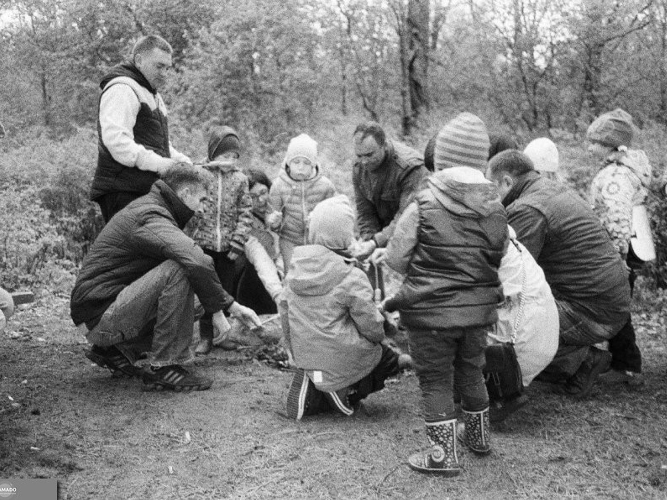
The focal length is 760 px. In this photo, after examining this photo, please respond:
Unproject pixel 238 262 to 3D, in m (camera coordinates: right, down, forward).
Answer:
(-0.77, 0.10, 6.15)

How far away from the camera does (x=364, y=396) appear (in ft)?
14.9

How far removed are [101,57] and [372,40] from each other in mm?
5364

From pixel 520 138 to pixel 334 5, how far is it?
4933 millimetres

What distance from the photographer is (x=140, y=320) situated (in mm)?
4747

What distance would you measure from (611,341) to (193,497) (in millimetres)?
3066

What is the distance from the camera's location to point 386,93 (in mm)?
15165

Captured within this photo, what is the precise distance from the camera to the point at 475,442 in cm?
383

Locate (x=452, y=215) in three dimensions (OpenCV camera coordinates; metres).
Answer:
(0.57, -0.16, 3.62)

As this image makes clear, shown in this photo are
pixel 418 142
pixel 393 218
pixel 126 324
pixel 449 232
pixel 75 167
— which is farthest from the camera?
pixel 418 142

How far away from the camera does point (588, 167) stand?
8254 mm

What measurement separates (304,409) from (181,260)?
117 cm

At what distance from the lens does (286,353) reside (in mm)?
5698

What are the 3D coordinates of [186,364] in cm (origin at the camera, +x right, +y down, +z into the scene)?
(-100, 78, 517)

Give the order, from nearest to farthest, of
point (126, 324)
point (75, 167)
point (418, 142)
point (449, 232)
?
1. point (449, 232)
2. point (126, 324)
3. point (75, 167)
4. point (418, 142)

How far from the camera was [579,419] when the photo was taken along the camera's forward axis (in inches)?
173

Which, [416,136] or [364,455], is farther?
[416,136]

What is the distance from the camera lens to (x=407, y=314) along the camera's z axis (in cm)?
368

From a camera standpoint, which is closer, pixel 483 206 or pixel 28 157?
pixel 483 206

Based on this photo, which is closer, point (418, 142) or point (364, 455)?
point (364, 455)

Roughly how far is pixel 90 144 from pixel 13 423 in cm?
676

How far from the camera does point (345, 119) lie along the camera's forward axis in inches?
567

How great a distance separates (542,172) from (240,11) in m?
8.69
